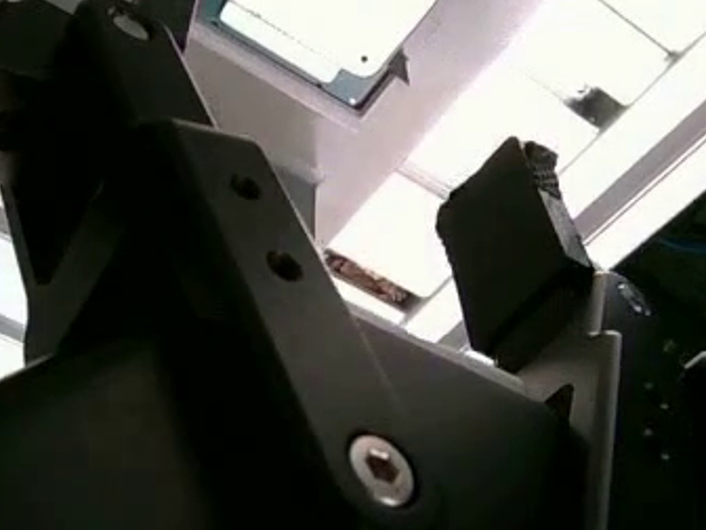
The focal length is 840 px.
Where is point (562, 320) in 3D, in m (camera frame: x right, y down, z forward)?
(0.031, 0.008, 0.129)

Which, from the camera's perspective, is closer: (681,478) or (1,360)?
(681,478)

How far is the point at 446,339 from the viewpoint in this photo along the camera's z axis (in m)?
0.27

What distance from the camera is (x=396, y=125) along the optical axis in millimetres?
210

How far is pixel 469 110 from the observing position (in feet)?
0.71

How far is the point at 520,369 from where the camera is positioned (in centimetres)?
13.0

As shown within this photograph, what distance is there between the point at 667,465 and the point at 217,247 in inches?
2.21

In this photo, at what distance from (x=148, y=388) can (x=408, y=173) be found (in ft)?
0.53

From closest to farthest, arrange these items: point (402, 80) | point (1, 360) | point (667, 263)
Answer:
point (402, 80) < point (1, 360) < point (667, 263)

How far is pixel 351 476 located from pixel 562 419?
4.3 cm

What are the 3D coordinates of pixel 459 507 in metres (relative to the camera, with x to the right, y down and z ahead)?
(0.010, 0.024, 0.082)

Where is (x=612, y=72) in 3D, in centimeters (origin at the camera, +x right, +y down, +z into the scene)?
(6.4, -4.8, 21.1)

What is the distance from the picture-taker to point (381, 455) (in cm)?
7.2

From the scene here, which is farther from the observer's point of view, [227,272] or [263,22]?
[263,22]

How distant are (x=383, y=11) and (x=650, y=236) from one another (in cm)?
11.0

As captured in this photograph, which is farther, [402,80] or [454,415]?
[402,80]

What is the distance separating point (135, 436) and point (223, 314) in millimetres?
15

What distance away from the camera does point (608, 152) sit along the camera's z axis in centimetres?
22.5

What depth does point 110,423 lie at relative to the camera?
2.71 inches

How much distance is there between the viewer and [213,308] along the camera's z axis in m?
0.08

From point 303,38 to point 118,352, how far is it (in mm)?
119

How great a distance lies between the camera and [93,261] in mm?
101

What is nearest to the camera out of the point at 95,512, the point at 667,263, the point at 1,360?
the point at 95,512
